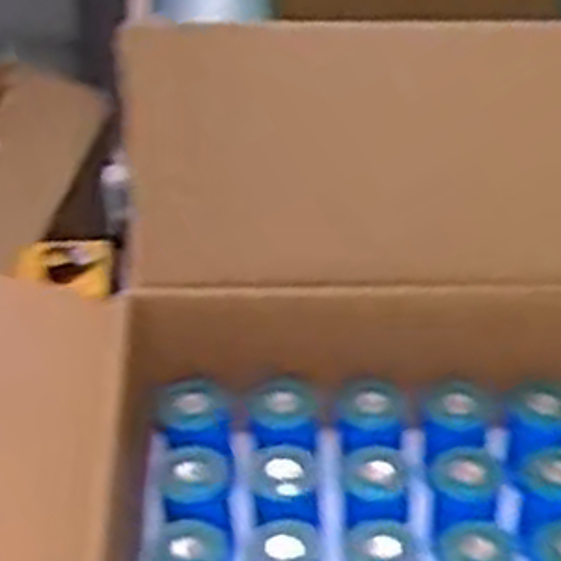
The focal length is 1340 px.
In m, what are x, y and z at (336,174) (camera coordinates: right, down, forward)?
(0.033, -0.062, 0.802)

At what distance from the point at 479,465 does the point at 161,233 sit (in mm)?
246

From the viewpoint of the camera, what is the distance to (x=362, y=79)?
747 millimetres

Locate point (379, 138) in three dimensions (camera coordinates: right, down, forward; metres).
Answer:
(0.057, -0.081, 0.779)

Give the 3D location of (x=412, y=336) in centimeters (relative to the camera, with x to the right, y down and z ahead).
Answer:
(8.1, 3.4, 81.2)

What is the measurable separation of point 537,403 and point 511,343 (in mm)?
56

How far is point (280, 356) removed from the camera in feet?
2.713

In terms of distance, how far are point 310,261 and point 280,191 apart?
0.055 m

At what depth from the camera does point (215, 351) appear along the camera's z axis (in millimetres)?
820

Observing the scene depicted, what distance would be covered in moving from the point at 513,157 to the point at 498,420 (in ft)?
0.503

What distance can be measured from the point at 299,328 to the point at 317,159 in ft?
0.331

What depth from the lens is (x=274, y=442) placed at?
0.748 meters

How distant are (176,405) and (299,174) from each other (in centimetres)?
15.8

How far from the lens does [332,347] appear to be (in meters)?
0.820

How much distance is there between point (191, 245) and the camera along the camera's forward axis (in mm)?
845

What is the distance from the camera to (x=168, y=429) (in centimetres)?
74.9

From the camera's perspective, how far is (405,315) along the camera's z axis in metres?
0.797

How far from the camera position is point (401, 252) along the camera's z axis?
2.743ft
